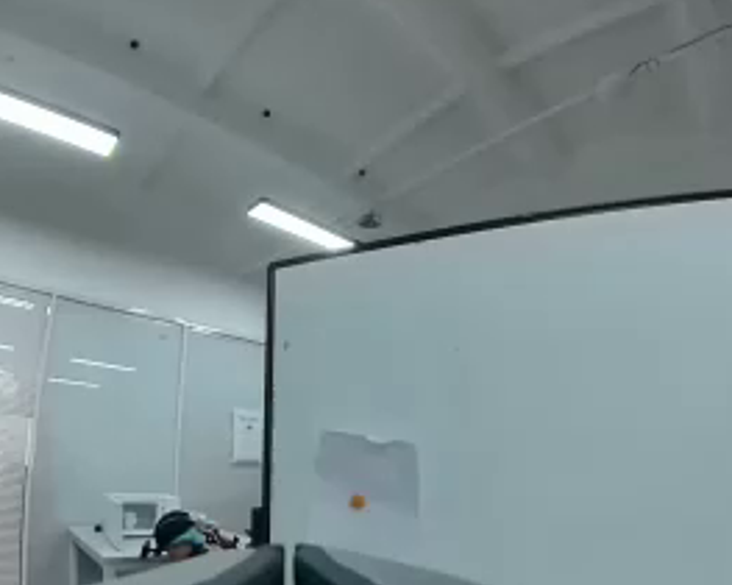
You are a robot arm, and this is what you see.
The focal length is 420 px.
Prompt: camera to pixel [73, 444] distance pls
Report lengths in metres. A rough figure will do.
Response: 2.5

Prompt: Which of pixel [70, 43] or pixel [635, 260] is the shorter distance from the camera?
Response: pixel [635, 260]

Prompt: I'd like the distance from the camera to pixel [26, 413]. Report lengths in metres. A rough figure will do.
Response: 2.3

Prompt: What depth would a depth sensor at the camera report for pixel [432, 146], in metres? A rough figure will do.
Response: 3.9

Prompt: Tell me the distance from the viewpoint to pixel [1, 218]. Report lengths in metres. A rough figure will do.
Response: 2.5

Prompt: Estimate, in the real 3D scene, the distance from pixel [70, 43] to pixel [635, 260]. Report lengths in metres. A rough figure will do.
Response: 3.3

